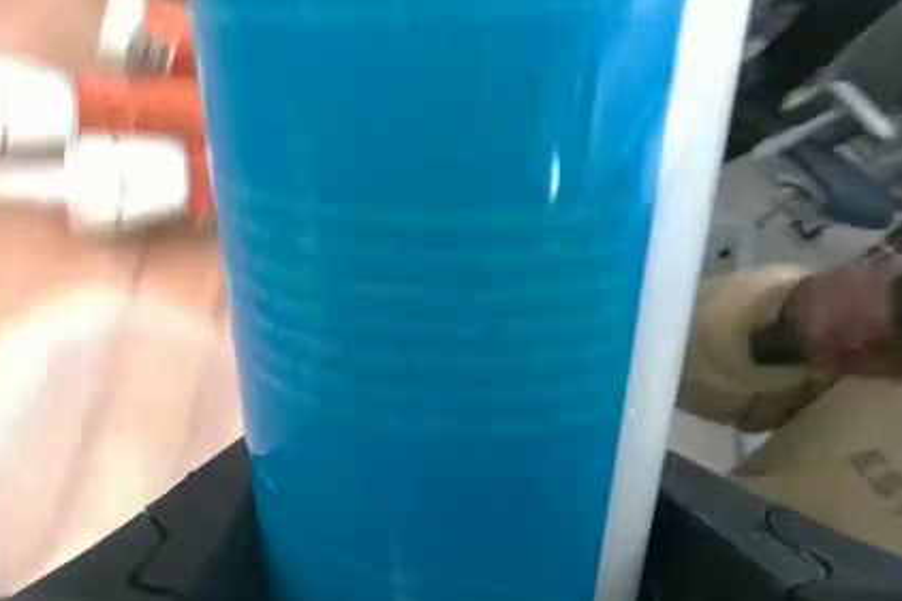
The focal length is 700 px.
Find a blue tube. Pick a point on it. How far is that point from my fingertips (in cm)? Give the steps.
Where the fingertips would meet: pixel (424, 442), depth ≈ 11.0 cm
Blue tube: pixel (437, 60), depth ≈ 5.0 cm
Ahead = object depth − fingertip depth = 5.0 − 11.0 = -6.0 cm
Right of the fingertips ≈ -0.5 cm
Down from the fingertips ≈ -3.8 cm
Distance = √(ahead² + right² + down²) = √((-6.0)² + (-0.5)² + (-3.8)²) = 7.1 cm
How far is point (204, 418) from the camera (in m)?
0.365
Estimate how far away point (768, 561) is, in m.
0.062
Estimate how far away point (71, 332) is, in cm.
35.8
